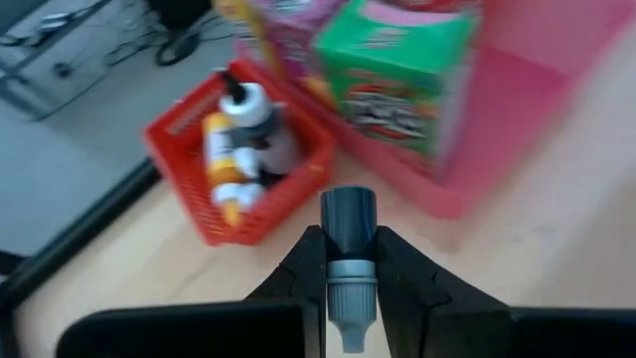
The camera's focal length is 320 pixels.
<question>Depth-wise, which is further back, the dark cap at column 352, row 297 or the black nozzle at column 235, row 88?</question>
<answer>black nozzle</answer>
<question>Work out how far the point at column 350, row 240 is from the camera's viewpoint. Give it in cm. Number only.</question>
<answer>9.4</answer>
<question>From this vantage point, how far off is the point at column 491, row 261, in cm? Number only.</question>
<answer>21.3</answer>
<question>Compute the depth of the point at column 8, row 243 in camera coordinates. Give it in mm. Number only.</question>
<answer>1559</answer>
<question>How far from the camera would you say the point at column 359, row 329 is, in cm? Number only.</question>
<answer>8.8</answer>
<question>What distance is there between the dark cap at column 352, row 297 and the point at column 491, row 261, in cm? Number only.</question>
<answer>16.5</answer>
